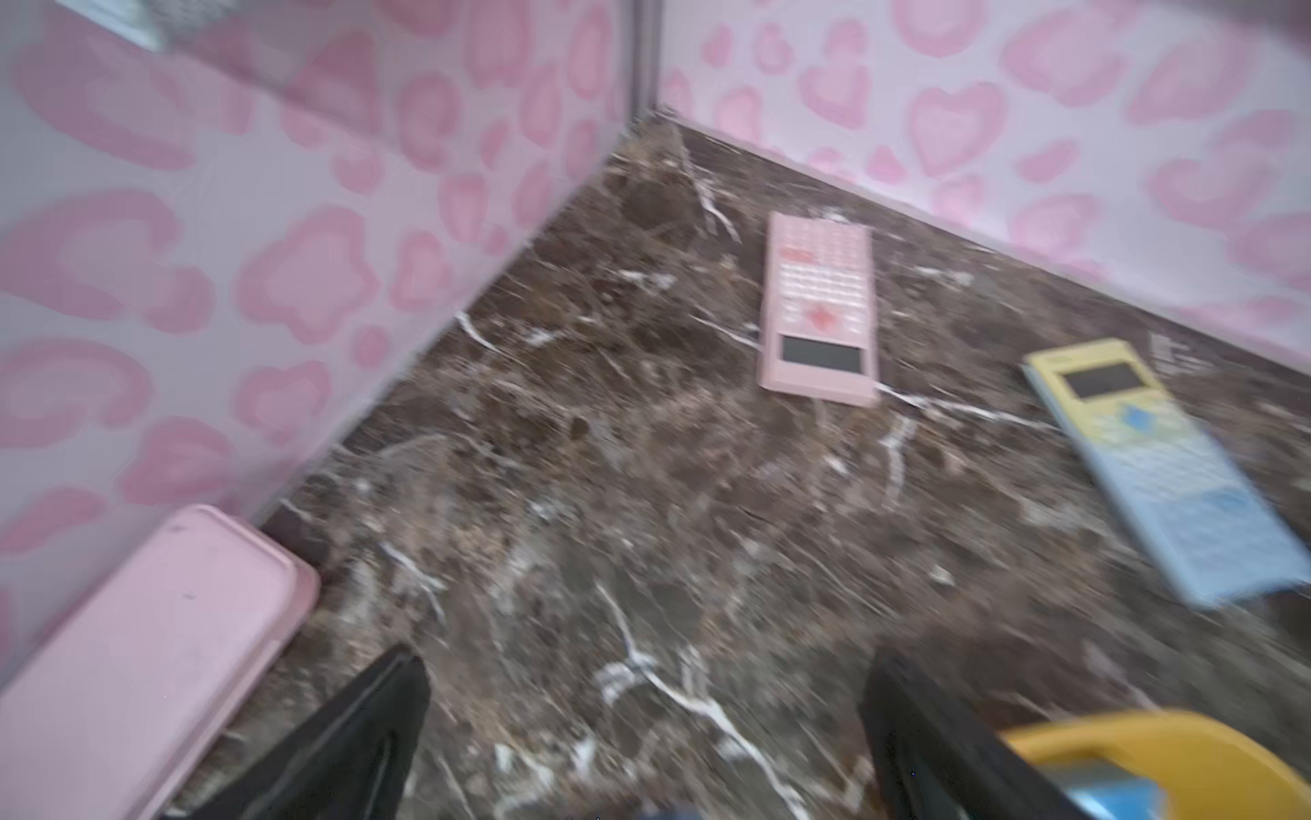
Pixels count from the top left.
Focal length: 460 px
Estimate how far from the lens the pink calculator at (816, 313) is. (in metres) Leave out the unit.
0.354
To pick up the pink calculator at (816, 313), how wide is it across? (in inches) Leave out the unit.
3.5
